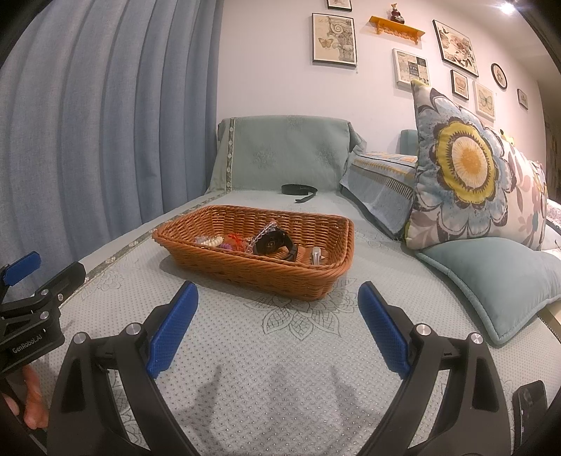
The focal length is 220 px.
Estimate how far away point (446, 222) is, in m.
0.33
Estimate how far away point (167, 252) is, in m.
0.37
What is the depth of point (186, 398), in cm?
12.3
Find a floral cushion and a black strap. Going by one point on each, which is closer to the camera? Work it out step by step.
Floral cushion: pixel (462, 184), depth ≈ 30.1 cm
Black strap: pixel (291, 189), depth ≈ 108.0 cm
Depths: 30.1 < 108.0
Closer to the camera: floral cushion
